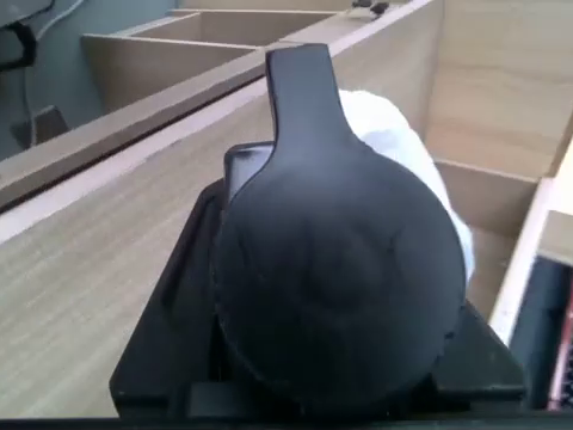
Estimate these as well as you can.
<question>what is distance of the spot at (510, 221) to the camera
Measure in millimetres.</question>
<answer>851 mm</answer>
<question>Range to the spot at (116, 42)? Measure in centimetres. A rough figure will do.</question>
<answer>82 cm</answer>
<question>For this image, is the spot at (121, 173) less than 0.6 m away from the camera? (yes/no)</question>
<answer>yes</answer>
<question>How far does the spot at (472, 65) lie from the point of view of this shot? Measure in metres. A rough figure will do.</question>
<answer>0.76 m</answer>
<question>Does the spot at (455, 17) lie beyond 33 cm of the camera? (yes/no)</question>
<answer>yes</answer>
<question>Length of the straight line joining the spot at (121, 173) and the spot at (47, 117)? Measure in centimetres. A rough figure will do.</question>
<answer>71 cm</answer>
